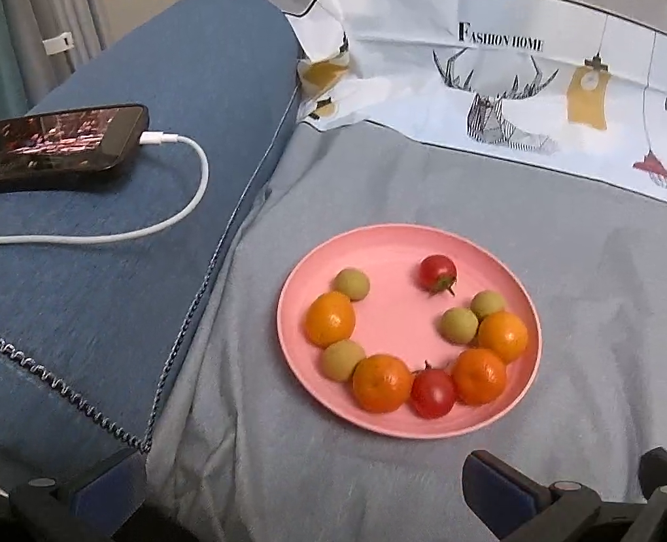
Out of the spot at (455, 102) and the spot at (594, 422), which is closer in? the spot at (594, 422)
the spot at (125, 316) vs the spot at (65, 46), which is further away the spot at (65, 46)
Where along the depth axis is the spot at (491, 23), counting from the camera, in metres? 0.572 m
